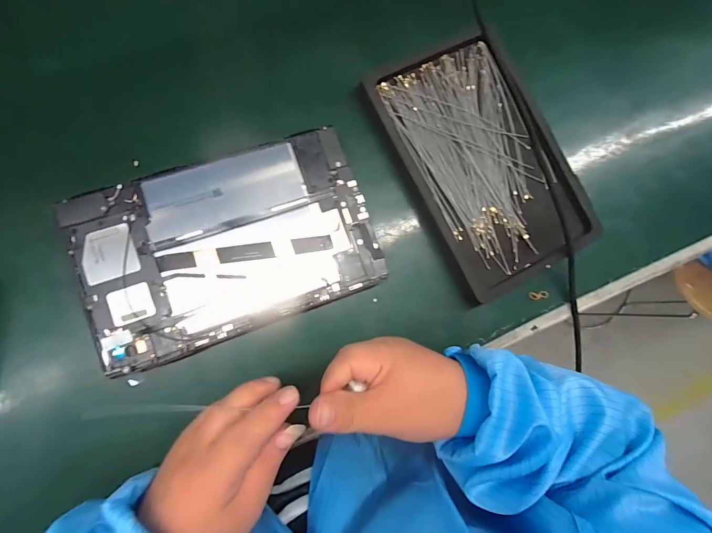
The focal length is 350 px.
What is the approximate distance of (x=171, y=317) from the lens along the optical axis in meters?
0.283

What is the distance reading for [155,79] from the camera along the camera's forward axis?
1.081ft

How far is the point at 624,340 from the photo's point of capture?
1.168 metres

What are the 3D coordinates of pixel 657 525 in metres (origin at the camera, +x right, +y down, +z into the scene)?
(0.169, 0.145, 0.195)

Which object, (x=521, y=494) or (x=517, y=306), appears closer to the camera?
(x=521, y=494)

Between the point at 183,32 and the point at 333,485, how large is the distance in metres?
0.425

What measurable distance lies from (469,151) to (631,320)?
3.778ft

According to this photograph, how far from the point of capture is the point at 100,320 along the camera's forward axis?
0.907 ft

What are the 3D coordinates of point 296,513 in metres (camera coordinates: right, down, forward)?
(-0.044, 0.182, 0.257)

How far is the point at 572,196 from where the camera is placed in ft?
1.158

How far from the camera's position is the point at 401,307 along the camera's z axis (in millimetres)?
334

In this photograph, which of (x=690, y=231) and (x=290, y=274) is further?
(x=690, y=231)

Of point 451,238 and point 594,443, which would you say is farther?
point 451,238

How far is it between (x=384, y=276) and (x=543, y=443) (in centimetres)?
16.6

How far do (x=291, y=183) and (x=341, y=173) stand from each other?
0.045 metres

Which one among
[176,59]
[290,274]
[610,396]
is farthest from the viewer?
[176,59]

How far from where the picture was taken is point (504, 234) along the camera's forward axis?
1.134 feet

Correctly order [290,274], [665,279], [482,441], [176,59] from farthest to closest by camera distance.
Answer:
1. [665,279]
2. [176,59]
3. [290,274]
4. [482,441]

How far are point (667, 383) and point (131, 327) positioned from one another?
1.482 metres

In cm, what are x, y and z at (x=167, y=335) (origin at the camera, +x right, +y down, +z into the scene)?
(-15.2, 5.6, 28.0)

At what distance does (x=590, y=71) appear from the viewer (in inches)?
15.39

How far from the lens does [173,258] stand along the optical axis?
0.955 feet

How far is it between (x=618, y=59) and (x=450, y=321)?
0.362 metres
